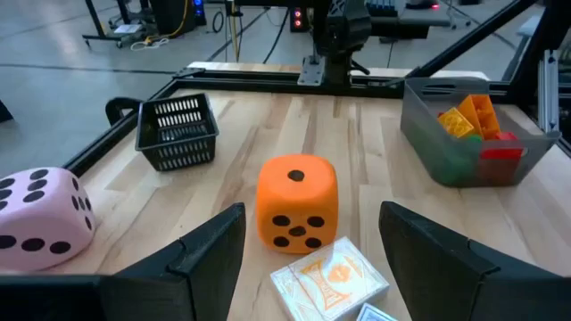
1. Euclidean distance, fingertips → the orange die located at [296, 194]? Round it.
6 inches
2. For alignment with the orange-white card pack located at [326, 284], would you move the gripper left or right?
Right
3. How far ahead of your fingertips is the orange-white card pack located at [326, 284], counting only the way the gripper faces? Round it.
4 inches
4. What is the vertical displacement of the orange-white card pack located at [326, 284] from the gripper axis in the gripper's frame? Round it.
Down: 6 inches
